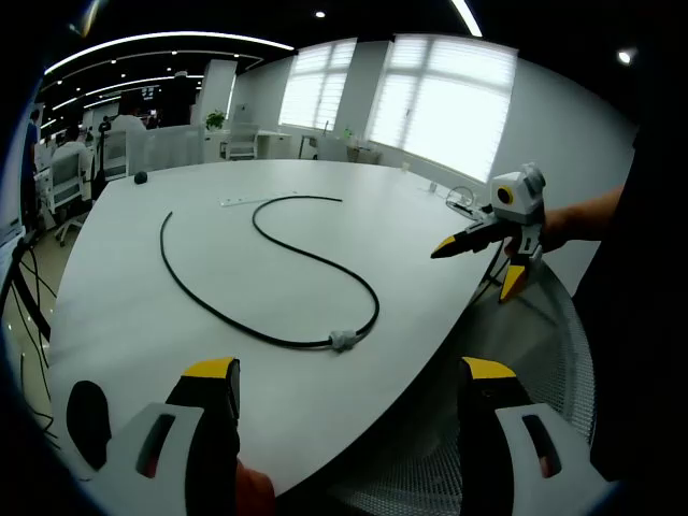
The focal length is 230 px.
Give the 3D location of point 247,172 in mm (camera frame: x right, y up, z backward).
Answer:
(-465, 410, -932)

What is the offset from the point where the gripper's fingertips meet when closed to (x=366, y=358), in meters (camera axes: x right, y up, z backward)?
(0.021, -0.070, -0.164)

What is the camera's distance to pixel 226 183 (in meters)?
0.740

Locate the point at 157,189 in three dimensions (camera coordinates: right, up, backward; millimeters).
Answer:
(-677, 252, -570)

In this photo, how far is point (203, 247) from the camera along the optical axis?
1.270 ft

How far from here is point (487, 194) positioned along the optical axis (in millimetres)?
2094

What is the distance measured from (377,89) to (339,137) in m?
1.049

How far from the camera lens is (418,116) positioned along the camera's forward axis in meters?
2.434

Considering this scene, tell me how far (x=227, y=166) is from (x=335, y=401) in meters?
1.176

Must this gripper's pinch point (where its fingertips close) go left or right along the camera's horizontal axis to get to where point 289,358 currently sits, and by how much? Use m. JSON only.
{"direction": "left", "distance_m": 0.074}

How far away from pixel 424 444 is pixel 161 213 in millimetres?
718

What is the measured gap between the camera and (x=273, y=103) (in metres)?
4.452

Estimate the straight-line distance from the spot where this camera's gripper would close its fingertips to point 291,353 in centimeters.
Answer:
17.1

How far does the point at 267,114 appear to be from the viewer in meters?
4.714

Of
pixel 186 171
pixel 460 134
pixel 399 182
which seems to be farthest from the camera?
pixel 460 134

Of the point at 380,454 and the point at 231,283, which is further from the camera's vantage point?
the point at 231,283

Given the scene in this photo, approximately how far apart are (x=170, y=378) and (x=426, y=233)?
0.785m

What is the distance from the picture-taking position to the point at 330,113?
3.409 metres

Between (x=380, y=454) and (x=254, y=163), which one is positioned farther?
(x=254, y=163)

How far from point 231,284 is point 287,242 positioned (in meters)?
0.182

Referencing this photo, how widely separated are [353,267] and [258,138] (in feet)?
12.535

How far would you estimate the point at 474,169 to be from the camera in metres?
2.169

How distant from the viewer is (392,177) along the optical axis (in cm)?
171.5

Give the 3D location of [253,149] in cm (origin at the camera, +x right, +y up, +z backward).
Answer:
(-157.9, 184.9, -325.3)

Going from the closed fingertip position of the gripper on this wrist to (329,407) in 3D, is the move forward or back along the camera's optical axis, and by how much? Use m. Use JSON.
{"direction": "forward", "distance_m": 0.093}

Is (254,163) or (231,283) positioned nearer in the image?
(231,283)

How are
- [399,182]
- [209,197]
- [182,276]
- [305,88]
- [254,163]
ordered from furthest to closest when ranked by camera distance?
[305,88]
[399,182]
[254,163]
[209,197]
[182,276]
